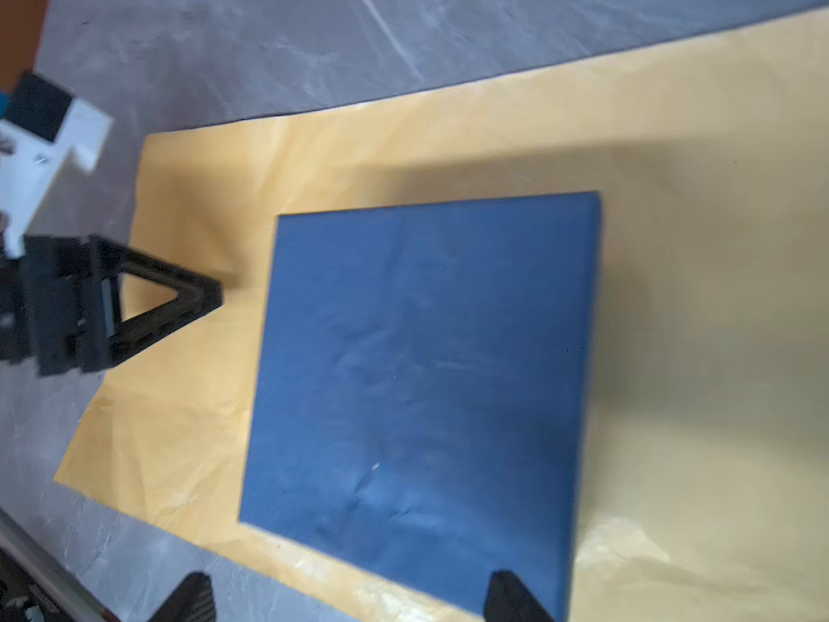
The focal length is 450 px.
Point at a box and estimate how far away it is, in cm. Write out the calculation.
Position in the image: (414, 377)
Edge pixels: (257, 380), (584, 408)
Size in the image = sqrt((584 - 257)^2 + (408 - 380)^2) = 328 px
Actual size ≈ 13.2 cm
Distance = focal length * actual size / size in the image = 450 * 13.2 / 328 = 18.1 cm
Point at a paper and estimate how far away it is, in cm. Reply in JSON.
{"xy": [764, 363], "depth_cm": 17.6}
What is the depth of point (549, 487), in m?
0.14
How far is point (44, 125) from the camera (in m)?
0.25
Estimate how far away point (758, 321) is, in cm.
17.8
